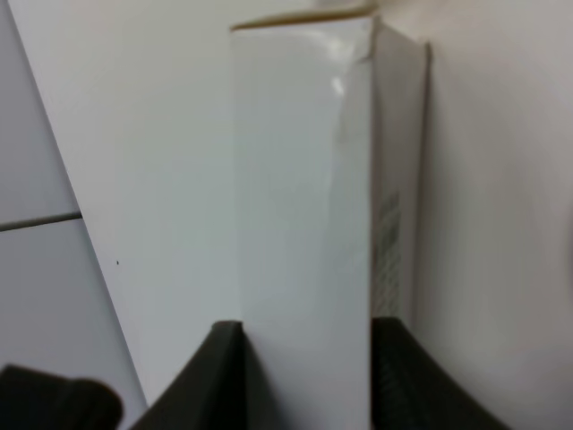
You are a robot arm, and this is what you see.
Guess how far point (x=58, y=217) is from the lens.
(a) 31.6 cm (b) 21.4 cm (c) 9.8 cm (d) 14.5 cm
a

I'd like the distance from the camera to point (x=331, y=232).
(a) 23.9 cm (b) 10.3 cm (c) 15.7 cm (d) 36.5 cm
b

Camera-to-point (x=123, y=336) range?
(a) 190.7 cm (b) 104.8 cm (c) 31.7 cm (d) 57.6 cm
c

